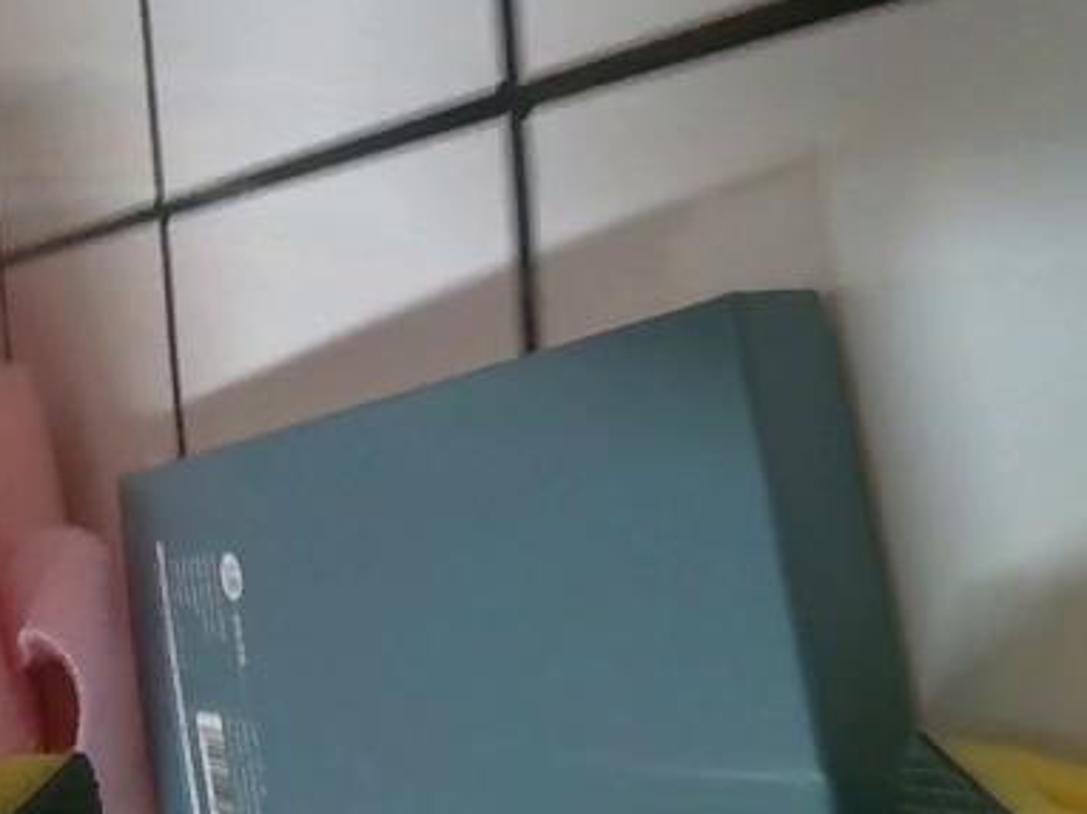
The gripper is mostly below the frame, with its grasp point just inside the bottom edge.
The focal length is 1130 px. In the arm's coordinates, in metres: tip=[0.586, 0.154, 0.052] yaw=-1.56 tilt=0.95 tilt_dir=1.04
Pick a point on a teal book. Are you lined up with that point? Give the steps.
Teal book: at (530, 667)
Spot straight below the gripper: (638, 758)
Offset right in the image ≈ -0.015 m
Offset up in the image ≈ 0.005 m
Image right, in the arm's axes = (cos(yaw), sin(yaw)) = (cos(-1.56), sin(-1.56)) = (0.011, -1.000)
Image up, in the arm's axes = (-sin(yaw), cos(yaw)) = (1.000, 0.011)
Move = offset right × image right + offset up × image up = -0.015 × (0.011, -1.000) + 0.005 × (1.000, 0.011) = (0.005, 0.015) m
New position = tip + move = (0.586, 0.154) + (0.005, 0.015) = (0.591, 0.169) m
Length of the move = √(0.005² + 0.015²) = 0.016 m
Lined up (within 0.02 m)? 0.016 < 0.02, so yes
